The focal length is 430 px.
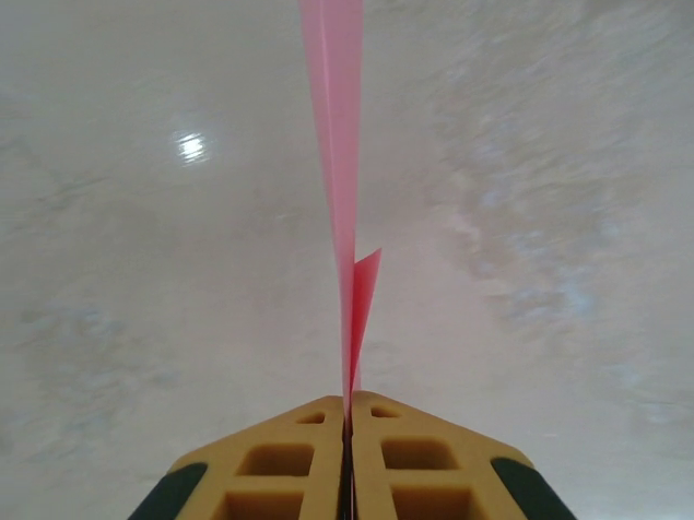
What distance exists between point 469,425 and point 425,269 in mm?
91

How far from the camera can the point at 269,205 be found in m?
0.283

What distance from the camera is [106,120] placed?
32.5cm

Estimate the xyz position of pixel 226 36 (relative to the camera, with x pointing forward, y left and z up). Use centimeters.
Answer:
(30.6, 8.8, 16.3)

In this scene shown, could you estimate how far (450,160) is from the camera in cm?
25.7

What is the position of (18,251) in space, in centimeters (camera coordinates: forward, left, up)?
(33.2, 26.2, 0.7)

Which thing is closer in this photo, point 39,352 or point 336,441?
point 336,441

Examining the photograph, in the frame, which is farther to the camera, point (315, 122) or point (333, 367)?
point (315, 122)

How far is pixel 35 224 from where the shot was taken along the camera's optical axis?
0.331m

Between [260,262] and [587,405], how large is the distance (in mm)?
206

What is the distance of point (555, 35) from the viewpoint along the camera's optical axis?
0.250m

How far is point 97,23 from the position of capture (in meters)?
0.338

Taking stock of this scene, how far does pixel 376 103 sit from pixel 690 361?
0.225 meters

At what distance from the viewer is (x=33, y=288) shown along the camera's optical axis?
325 mm

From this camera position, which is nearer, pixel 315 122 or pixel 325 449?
pixel 325 449

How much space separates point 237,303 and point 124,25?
24.4 centimetres

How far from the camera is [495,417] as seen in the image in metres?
0.236

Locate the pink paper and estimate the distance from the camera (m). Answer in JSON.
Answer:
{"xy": [338, 128], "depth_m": 0.281}
